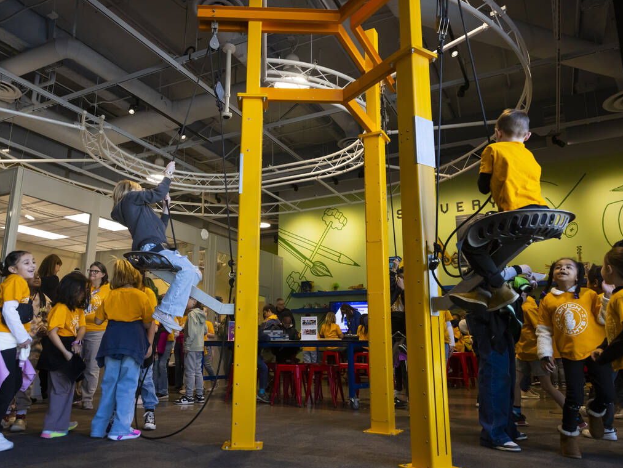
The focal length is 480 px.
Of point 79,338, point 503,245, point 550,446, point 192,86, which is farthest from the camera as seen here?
point 192,86

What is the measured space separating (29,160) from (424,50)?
26.9 feet

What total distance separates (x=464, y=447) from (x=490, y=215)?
1.82 m

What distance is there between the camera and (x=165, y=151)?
37.5 ft

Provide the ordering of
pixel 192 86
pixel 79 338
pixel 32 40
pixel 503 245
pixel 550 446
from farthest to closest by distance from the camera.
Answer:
pixel 192 86
pixel 32 40
pixel 79 338
pixel 550 446
pixel 503 245

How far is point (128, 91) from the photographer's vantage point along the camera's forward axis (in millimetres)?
8940

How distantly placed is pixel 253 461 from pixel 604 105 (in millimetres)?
9663

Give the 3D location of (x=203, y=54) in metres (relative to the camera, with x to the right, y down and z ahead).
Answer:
(-1.73, -2.87, 7.66)

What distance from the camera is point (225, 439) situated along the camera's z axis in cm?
349

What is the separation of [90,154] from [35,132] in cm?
280

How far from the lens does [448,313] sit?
594cm

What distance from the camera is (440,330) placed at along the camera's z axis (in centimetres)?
277

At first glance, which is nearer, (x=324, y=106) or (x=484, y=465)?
(x=484, y=465)

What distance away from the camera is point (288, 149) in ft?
39.2

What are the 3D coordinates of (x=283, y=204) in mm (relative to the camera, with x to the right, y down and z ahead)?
(-921, -960, 15828)

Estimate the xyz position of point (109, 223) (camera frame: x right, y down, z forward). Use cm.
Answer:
(-384, -20, 897)

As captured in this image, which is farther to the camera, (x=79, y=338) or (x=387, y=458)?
(x=79, y=338)

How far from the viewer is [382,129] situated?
445 centimetres

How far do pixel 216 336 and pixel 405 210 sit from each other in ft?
25.9

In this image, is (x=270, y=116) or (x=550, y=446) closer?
(x=550, y=446)

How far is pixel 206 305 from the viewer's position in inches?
132

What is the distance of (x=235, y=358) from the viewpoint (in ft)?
10.5

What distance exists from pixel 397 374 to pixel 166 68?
21.6 ft
